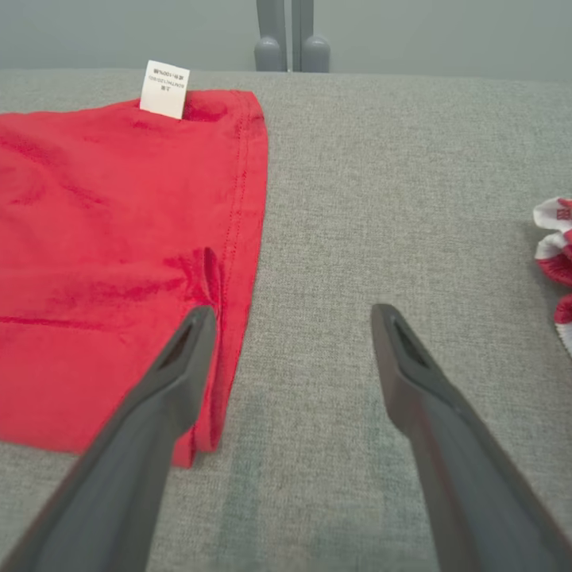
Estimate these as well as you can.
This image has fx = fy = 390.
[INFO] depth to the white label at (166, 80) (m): 0.245
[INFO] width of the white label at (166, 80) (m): 0.027
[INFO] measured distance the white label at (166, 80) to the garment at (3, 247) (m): 0.138
